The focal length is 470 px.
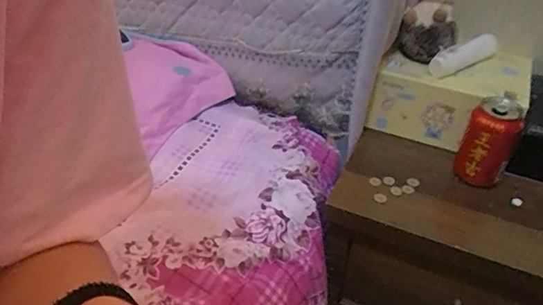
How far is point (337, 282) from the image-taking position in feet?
2.38

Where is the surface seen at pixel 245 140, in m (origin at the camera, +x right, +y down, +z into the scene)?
(-0.039, -0.018, 0.710)

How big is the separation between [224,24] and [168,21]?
112 mm

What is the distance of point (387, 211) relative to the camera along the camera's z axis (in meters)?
0.60

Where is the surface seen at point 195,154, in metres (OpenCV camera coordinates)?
(-0.114, 0.004, 0.708)

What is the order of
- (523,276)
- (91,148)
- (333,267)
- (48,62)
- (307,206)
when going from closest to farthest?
1. (48,62)
2. (91,148)
3. (523,276)
4. (307,206)
5. (333,267)

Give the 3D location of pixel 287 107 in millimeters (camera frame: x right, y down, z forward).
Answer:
(27, -73, 775)

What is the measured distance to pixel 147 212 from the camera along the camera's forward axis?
0.60m

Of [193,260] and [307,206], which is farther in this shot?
[307,206]

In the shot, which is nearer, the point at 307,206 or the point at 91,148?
the point at 91,148

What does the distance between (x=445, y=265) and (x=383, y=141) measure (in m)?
0.22

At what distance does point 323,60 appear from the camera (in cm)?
69.6

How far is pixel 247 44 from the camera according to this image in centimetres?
74.3

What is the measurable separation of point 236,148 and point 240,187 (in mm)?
78

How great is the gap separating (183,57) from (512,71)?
1.652 ft

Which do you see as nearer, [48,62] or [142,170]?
[48,62]

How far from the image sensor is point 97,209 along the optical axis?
1.016 ft

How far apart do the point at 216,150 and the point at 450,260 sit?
0.36m

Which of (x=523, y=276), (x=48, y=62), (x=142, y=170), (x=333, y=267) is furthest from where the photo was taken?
(x=333, y=267)

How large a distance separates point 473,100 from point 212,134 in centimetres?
37.6

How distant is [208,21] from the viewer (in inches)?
30.21

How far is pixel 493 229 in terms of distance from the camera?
1.927 ft

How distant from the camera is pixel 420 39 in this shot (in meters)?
0.62
